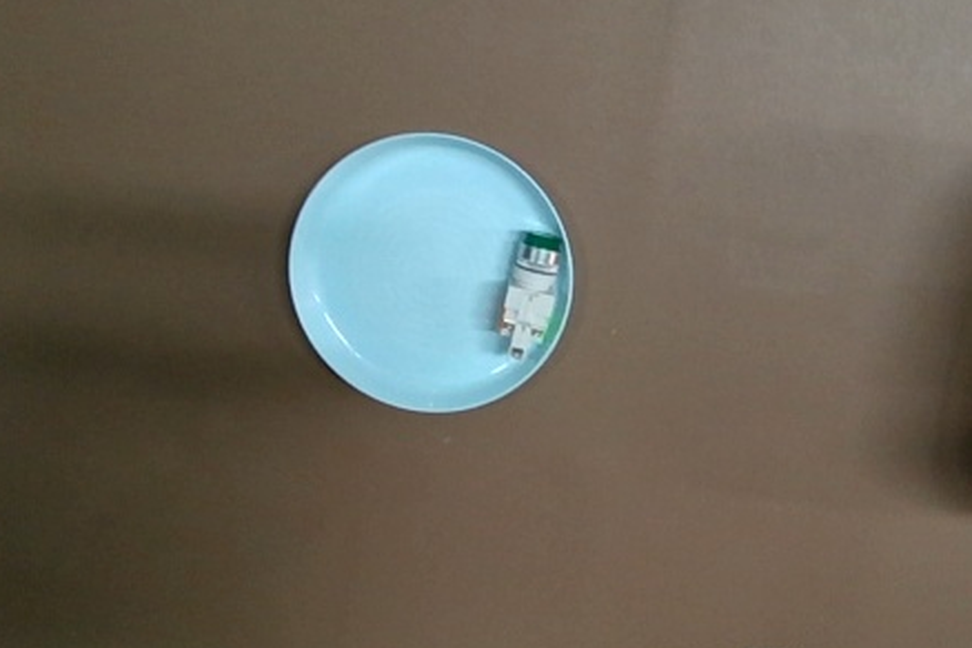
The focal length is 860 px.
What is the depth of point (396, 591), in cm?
64.3
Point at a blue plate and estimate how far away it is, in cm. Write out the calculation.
Position in the image: (409, 229)
Opposite edges: (289, 272), (571, 272)
Size in the image = 571 - 289 = 282 px
True size ≈ 18.4 cm
Depth = focal length × true size / size in the image = 860 × 18.4 / 282 = 56.1 cm
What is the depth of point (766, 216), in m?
0.56
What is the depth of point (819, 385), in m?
0.59
